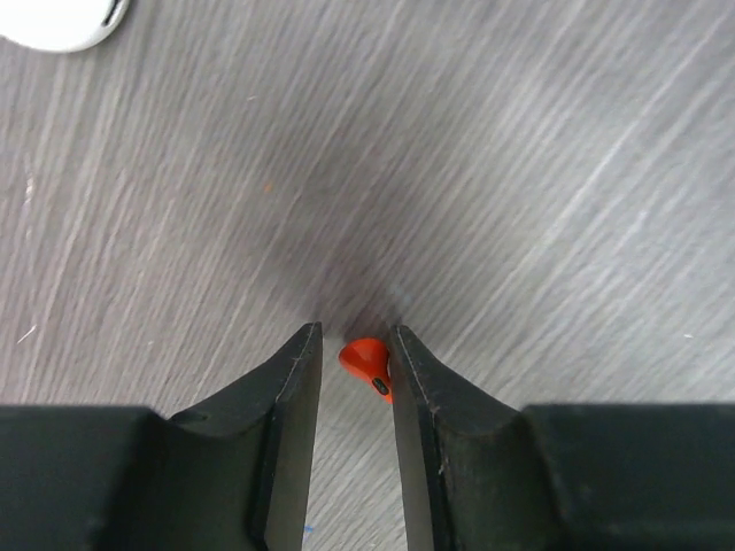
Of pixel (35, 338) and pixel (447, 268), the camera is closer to pixel (447, 268).
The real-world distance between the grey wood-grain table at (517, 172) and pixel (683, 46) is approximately 0.05 m.
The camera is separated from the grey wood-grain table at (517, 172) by 0.13 m.
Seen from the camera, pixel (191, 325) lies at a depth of 0.16 m.
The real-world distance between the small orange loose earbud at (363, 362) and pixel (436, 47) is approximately 0.09 m.
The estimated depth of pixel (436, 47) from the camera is 0.12 m.
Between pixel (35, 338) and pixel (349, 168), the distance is 0.14 m.
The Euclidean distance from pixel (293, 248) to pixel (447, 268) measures 0.05 m.
